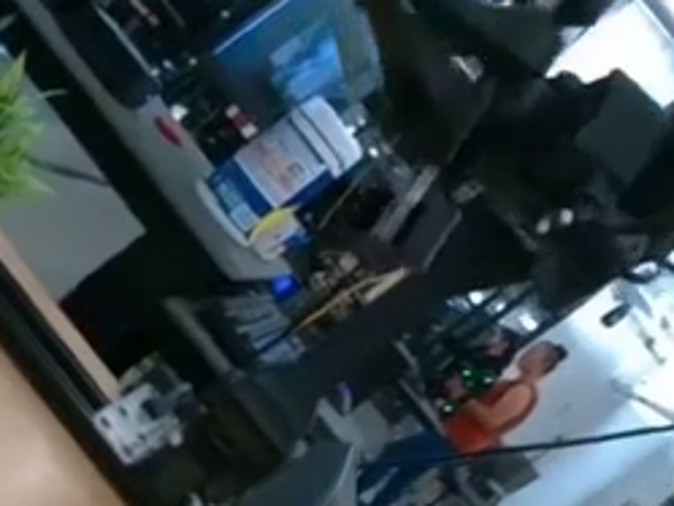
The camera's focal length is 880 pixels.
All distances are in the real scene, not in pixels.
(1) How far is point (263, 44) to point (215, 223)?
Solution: ~0.247 metres
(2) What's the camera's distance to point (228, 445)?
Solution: ~0.765 metres
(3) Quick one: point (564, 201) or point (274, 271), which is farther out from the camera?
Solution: point (274, 271)
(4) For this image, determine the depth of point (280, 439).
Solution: ~0.744 metres
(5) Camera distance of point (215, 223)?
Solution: ~1.207 metres
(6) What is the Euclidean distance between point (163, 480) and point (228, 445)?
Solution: ~0.061 metres
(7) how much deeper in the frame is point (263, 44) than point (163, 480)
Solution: ~0.360 metres
